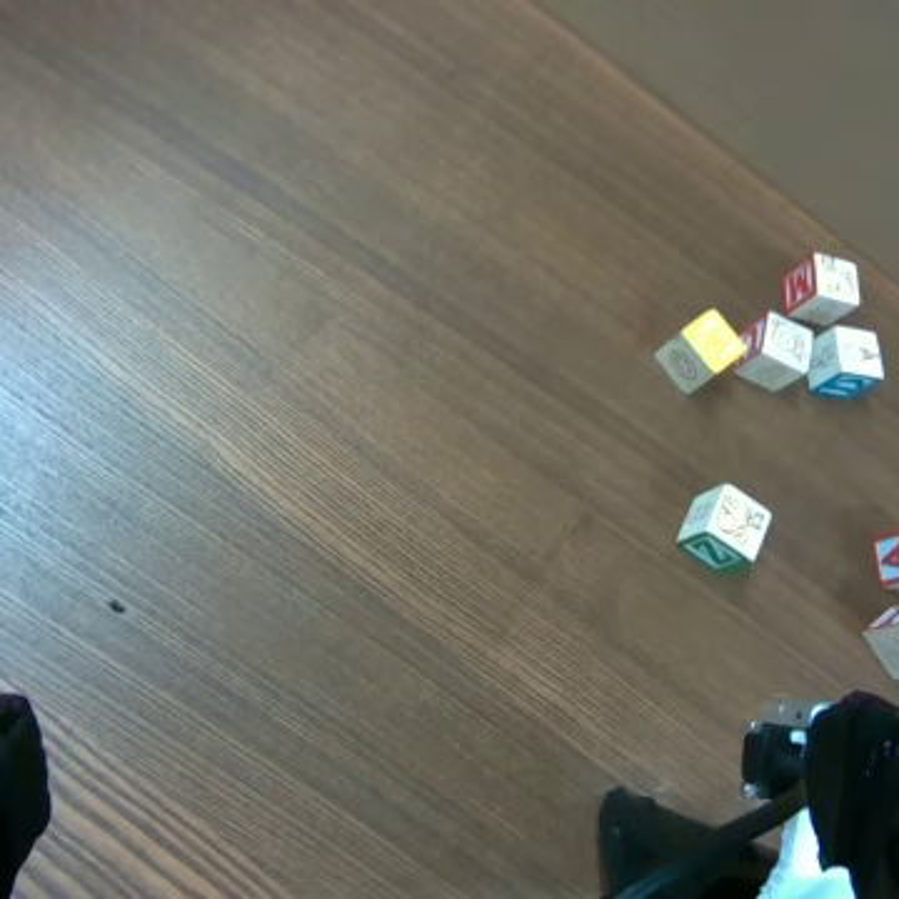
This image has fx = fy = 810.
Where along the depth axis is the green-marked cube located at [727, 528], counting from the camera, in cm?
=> about 40.1 centimetres
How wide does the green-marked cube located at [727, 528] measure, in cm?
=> about 3.9 centimetres
